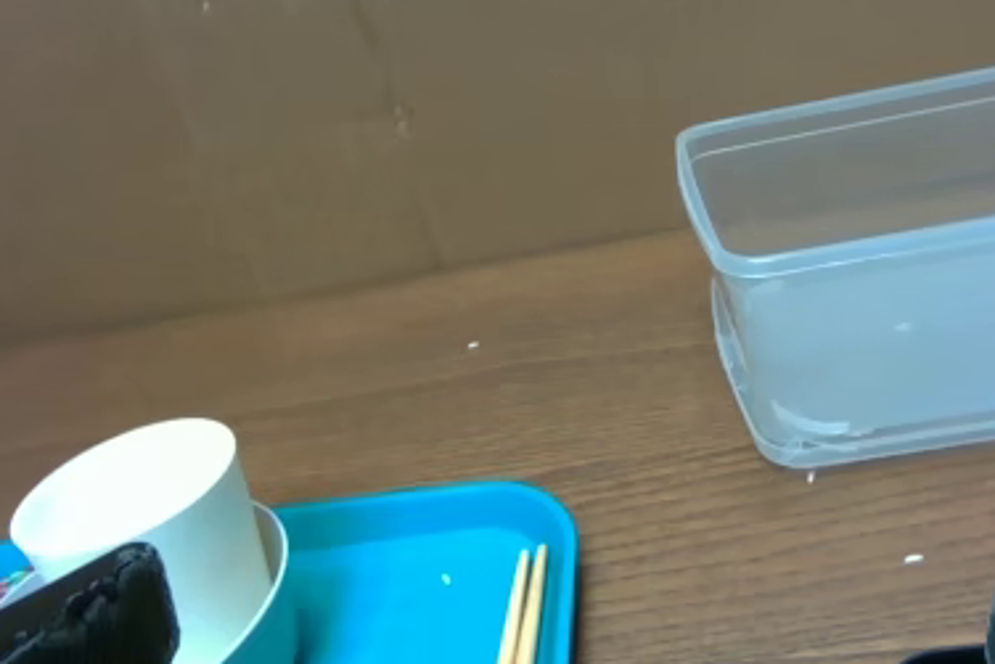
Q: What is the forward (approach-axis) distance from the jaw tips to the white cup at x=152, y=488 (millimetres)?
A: 179 mm
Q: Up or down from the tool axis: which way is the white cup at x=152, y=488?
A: Down
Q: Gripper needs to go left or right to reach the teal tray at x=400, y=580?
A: Left
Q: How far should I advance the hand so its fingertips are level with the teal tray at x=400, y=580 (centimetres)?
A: 20.3 cm
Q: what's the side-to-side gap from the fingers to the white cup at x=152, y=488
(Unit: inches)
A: Left 6.2 in
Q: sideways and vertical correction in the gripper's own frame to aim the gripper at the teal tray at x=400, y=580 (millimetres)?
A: Left 76 mm / down 195 mm
